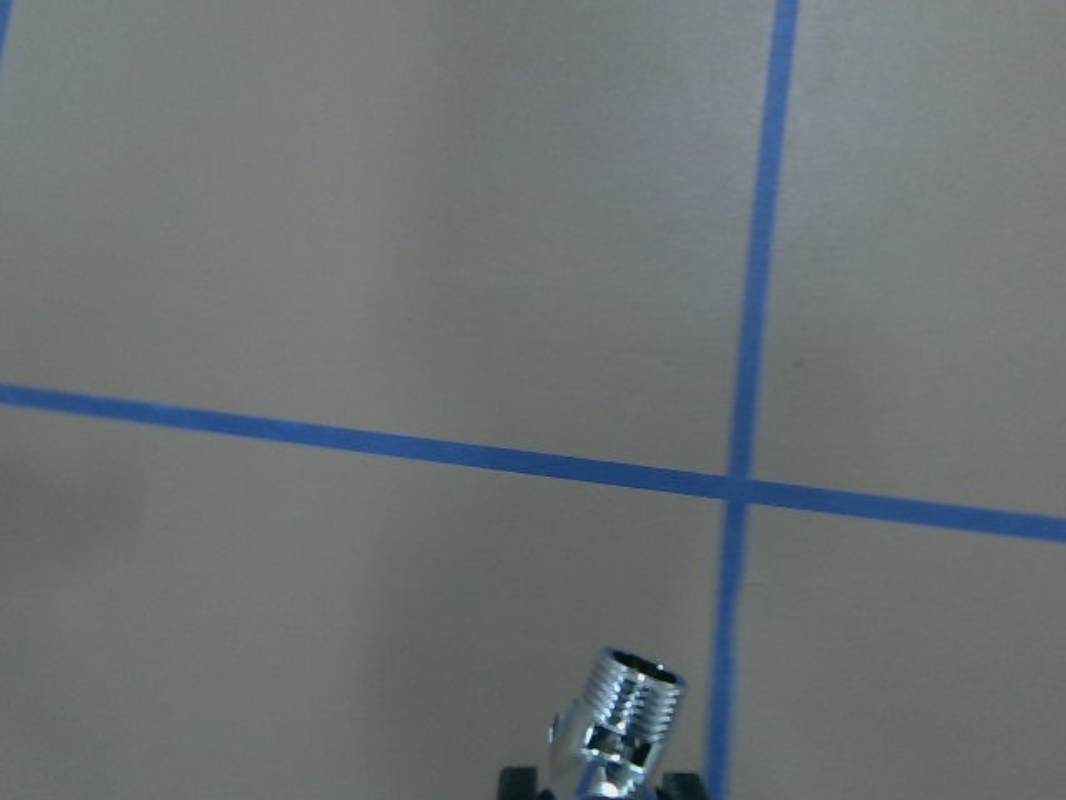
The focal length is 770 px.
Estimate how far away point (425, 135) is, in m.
0.363
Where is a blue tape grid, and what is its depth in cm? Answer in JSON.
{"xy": [735, 487], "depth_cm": 32.9}
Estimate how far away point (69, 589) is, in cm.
36.1
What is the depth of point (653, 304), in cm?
34.1
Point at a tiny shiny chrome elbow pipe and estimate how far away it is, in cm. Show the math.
Location: (608, 737)
Endpoints: (560, 715), (662, 750)
Size in pixels = √((662 - 560)² + (750 - 715)²) = 108 px
Real size ≈ 2.2 cm
Distance = focal length · real size / size in pixels = 770 · 2.2 / 108 = 15.7 cm
